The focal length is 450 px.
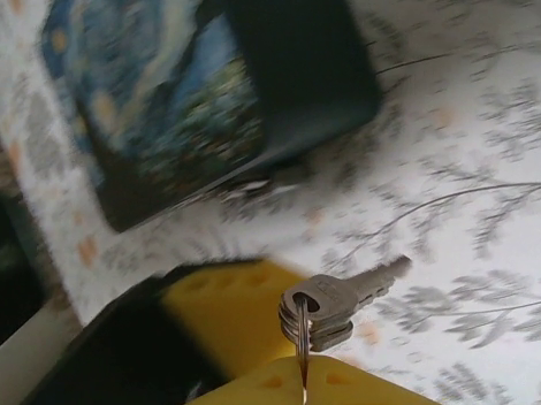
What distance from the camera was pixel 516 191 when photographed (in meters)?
0.172

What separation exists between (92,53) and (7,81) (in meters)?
0.451

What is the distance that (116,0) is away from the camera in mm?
198

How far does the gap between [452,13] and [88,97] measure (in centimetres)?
18.7

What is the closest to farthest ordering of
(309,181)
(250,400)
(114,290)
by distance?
(250,400), (309,181), (114,290)

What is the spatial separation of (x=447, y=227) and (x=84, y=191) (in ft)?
1.409

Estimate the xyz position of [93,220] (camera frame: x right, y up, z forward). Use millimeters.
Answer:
(-201, -21, 524)

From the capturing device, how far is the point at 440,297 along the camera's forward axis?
213 mm

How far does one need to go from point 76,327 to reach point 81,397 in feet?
2.248

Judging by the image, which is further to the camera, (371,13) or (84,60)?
(84,60)

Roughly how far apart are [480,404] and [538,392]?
3.2cm

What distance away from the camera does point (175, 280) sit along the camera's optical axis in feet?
0.564

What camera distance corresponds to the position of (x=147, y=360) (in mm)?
164

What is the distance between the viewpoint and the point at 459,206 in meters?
0.192

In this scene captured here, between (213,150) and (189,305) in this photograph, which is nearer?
(189,305)

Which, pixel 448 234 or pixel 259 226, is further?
pixel 259 226

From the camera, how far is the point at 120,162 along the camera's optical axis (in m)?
0.242

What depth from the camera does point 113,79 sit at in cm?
22.1

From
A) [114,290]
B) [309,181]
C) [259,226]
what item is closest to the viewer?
[309,181]

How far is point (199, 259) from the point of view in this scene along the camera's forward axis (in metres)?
0.374

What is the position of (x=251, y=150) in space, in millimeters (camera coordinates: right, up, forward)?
(-7, 18, 160)

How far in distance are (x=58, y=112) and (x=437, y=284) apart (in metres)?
0.448

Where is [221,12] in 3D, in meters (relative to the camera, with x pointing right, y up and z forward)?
(-0.016, 0.064, 0.152)
